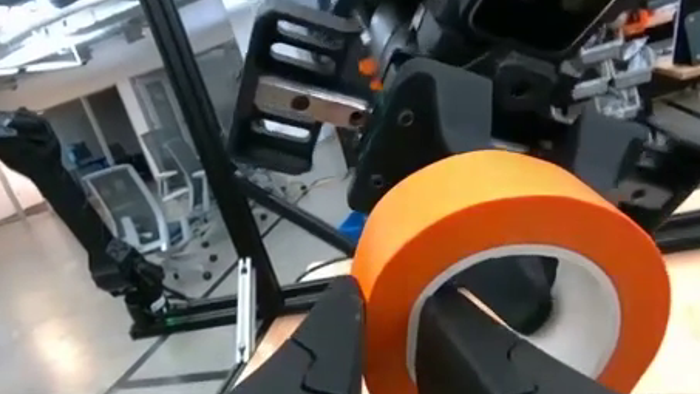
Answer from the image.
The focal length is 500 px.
If I'm looking through this camera, how far away is the spot at <408, 371>? 0.10 m
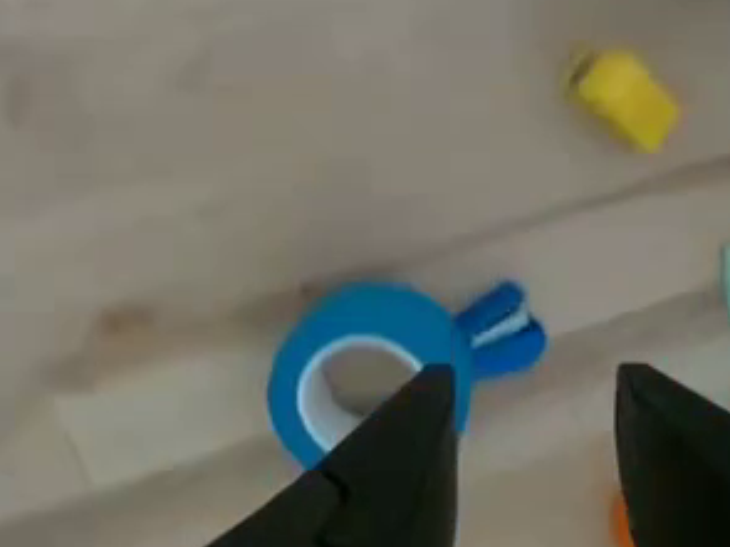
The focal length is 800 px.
If I'm looking through this camera, how far away is the spot at <704, 533>? 0.07 m
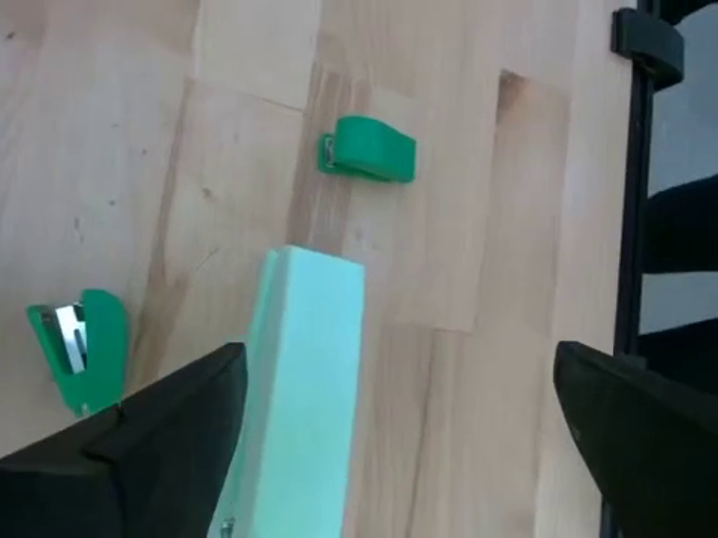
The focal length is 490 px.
If I'm looking through this camera, how far away is the spot at <311, 277>? 0.16 m
